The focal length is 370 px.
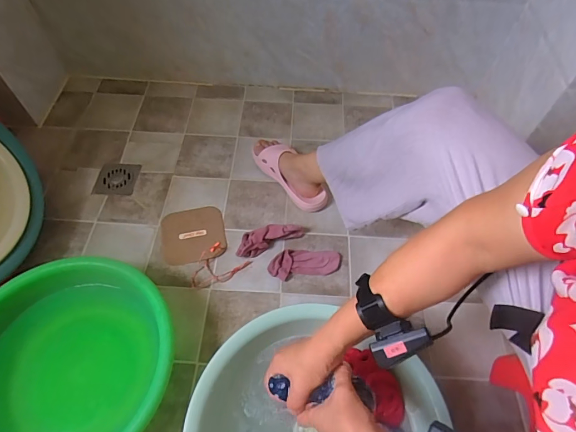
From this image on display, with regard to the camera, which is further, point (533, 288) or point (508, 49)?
point (508, 49)

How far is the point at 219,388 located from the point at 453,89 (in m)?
0.605

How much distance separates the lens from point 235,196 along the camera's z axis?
0.913 metres

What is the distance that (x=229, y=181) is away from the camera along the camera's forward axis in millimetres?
936

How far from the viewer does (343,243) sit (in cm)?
84.9

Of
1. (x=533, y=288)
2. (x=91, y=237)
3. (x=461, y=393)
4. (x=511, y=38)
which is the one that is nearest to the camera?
(x=533, y=288)

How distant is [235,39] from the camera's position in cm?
101.4

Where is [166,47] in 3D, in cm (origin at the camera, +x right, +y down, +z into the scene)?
(-34.2, -47.2, 102.4)

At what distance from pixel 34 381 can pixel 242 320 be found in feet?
1.228

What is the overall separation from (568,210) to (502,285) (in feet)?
0.696

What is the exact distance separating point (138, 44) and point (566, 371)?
1.128 metres

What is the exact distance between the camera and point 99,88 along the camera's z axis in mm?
1137

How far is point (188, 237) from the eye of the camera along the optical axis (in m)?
0.849

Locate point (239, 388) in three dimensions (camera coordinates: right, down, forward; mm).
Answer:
(-86, 301, 639)

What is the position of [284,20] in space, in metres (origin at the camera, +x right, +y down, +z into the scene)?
(-0.010, -0.509, 0.950)

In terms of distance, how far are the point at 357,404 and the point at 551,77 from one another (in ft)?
2.534

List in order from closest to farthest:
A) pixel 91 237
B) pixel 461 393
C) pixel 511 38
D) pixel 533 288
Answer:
pixel 533 288 < pixel 461 393 < pixel 91 237 < pixel 511 38

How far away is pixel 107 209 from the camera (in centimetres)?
89.2

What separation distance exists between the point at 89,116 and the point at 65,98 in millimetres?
120

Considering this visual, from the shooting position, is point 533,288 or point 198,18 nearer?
point 533,288

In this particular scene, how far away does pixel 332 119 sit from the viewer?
3.398ft

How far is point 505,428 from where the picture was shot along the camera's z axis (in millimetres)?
633

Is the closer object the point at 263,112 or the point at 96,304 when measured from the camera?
the point at 96,304
